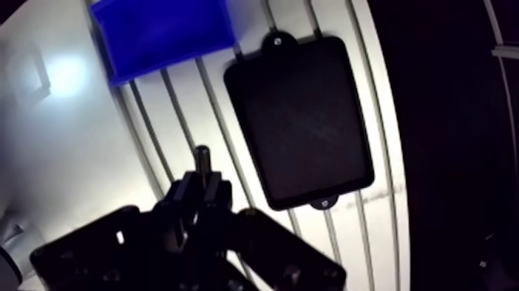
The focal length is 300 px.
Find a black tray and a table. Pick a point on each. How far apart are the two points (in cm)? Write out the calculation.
Black tray: at (297, 116), depth ≈ 36.2 cm
Table: at (61, 155), depth ≈ 40.5 cm
Offset in the image plane ≈ 37.0 cm
Depth offset = 40.5 - 36.2 = 4.3 cm
Total distance = √(offset in the image plane² + depth offset²) = √(37.0² + 4.3²) = 37.2 cm
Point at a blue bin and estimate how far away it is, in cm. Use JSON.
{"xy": [162, 32], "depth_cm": 33.9}
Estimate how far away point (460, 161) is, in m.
1.304
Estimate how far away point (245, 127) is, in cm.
36.9
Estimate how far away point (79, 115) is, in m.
0.378
